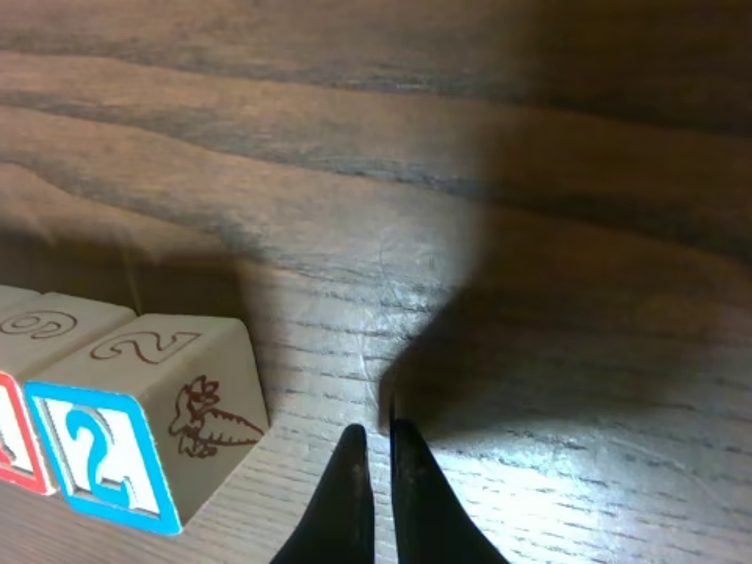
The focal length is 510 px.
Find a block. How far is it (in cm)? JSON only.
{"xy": [146, 406], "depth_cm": 8.1}
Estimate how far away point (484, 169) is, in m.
0.077
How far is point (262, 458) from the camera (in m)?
0.119
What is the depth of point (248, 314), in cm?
10.5
